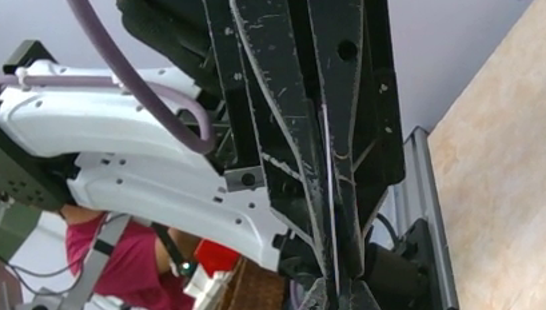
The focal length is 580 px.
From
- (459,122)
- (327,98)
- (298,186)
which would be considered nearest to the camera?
(327,98)

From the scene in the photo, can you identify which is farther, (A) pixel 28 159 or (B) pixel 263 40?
(A) pixel 28 159

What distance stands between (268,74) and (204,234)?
0.342 metres

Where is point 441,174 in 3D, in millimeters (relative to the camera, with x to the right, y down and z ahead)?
(196, 22, 654)

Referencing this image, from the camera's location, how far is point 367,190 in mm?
232

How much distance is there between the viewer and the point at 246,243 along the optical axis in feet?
1.696

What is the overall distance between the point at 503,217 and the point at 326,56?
1.113 ft

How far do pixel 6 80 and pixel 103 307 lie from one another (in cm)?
299.7

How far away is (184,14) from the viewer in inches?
12.16

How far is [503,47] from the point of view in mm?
664

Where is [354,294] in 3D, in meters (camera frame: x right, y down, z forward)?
(0.018, 0.031, 0.125)

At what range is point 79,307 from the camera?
2.877 ft

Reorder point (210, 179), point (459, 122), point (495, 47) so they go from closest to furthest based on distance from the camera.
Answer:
point (210, 179), point (459, 122), point (495, 47)

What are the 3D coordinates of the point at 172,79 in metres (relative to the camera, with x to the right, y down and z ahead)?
(-0.064, -0.049, 0.403)

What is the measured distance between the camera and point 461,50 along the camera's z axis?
0.729 m

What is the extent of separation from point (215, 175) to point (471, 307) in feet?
0.806

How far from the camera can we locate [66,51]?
797 mm

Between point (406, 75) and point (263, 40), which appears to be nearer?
point (263, 40)

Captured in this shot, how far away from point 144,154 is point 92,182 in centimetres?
7.0

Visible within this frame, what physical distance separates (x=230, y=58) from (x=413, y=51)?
55.1cm

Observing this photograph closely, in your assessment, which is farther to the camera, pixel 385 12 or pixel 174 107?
pixel 174 107

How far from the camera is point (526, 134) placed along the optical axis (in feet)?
1.686

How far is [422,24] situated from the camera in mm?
725
